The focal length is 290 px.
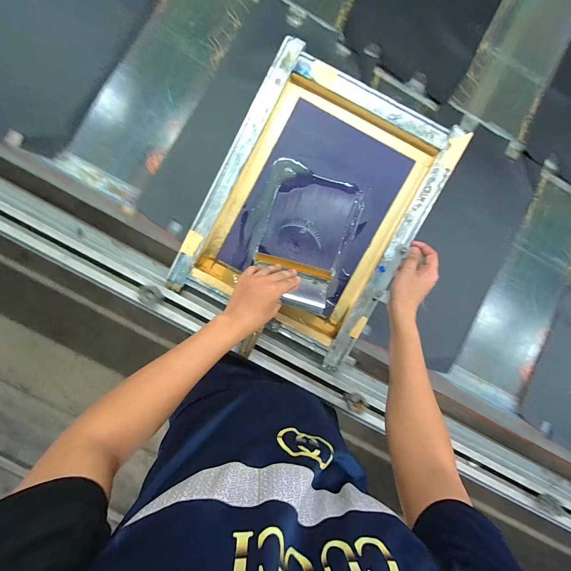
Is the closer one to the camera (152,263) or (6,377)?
(152,263)

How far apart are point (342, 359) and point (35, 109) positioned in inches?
32.32

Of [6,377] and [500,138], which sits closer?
[500,138]

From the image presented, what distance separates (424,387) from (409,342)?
0.072 meters

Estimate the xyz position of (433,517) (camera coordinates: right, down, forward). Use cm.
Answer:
(16.1, 25.3, 31.7)

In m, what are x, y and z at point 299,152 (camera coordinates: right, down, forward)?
(0.028, -0.272, 0.595)

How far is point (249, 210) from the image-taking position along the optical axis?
0.601 meters

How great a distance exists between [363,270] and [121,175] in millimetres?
550

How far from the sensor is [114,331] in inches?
57.42

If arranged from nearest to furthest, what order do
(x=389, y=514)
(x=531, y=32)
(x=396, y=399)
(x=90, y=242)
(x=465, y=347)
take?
(x=389, y=514) < (x=396, y=399) < (x=90, y=242) < (x=465, y=347) < (x=531, y=32)

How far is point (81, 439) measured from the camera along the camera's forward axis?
299 mm

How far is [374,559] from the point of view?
20.9cm

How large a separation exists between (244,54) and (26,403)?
167.3cm

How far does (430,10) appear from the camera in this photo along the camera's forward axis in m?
0.715

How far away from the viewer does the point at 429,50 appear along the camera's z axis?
2.324 feet

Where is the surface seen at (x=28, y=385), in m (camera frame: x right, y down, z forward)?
(-1.156, 0.451, 1.312)

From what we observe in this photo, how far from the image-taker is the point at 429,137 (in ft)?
1.854

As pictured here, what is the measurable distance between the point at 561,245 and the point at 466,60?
0.512m

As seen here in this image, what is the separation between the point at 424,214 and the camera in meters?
0.573

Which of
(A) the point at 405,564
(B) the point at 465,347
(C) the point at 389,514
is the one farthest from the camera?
(B) the point at 465,347

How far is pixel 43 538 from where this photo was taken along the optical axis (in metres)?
0.194

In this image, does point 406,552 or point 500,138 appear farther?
point 500,138

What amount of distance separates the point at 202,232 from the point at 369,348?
1.447 feet
